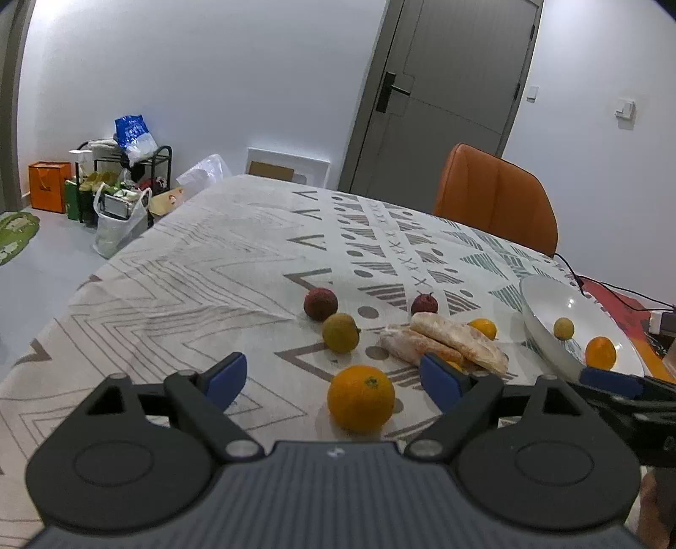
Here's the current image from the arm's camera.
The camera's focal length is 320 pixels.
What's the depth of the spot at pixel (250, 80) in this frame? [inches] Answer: 55.3 in
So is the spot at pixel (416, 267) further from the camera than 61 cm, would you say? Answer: no
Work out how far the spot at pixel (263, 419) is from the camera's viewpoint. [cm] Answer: 15.9 cm
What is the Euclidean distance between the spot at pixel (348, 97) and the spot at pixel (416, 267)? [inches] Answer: 58.8 in
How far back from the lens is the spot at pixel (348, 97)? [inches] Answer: 58.3 in
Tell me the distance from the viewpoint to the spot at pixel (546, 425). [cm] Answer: 5.8 cm
